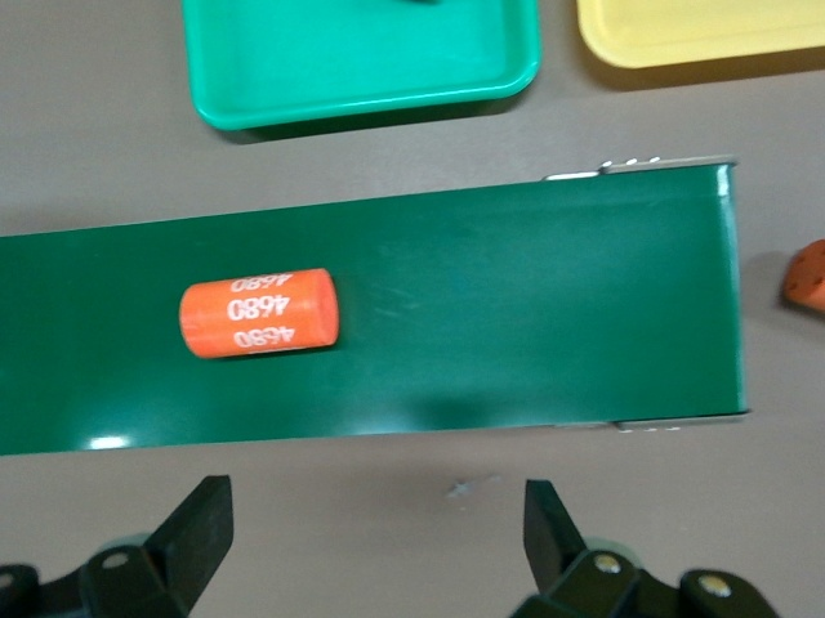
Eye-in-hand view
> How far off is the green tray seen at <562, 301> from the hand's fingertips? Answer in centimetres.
18.3 centimetres
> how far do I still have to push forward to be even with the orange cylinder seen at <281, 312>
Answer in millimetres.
124 millimetres
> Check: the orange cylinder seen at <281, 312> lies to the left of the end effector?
Yep
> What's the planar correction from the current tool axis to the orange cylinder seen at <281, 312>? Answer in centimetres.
Left: 6.4 centimetres; up: 4.5 centimetres
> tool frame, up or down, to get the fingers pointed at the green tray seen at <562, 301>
Up
